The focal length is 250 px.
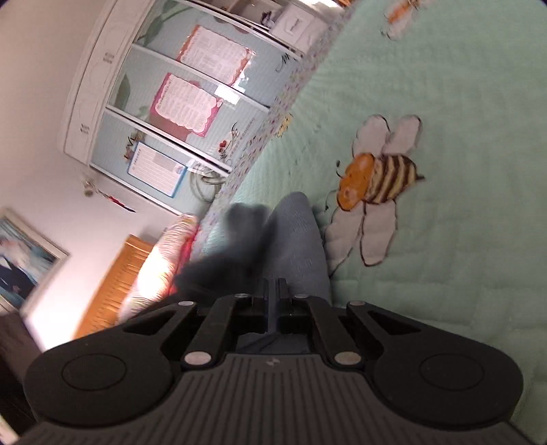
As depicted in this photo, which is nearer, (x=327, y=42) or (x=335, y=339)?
(x=335, y=339)

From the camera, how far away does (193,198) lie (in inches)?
102.51

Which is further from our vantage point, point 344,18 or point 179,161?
point 179,161

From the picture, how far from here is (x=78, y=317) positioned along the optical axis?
1272 mm

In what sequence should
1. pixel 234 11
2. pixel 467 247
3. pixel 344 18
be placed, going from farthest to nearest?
pixel 234 11 → pixel 344 18 → pixel 467 247

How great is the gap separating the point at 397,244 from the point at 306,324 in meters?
0.079

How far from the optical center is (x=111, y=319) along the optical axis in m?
1.328

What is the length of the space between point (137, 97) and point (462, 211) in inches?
104.07

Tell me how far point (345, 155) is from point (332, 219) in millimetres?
80

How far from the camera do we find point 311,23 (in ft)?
5.446

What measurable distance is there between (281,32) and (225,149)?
1.216m

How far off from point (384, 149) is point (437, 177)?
0.239ft

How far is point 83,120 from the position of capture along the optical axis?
6.573 ft

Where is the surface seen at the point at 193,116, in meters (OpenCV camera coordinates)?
(-0.767, -1.002, 2.130)

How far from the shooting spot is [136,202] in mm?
2435

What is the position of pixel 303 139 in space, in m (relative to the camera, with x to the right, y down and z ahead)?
(0.048, -0.150, 0.429)

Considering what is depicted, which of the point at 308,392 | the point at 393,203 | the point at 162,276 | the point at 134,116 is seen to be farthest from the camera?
the point at 134,116

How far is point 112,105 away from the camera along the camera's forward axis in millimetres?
1977

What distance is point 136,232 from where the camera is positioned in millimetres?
2154

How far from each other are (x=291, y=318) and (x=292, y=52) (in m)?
2.325

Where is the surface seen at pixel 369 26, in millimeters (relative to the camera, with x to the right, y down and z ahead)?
(206, -438, 411)

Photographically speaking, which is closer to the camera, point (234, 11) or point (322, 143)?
point (322, 143)

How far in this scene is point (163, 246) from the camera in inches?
59.21
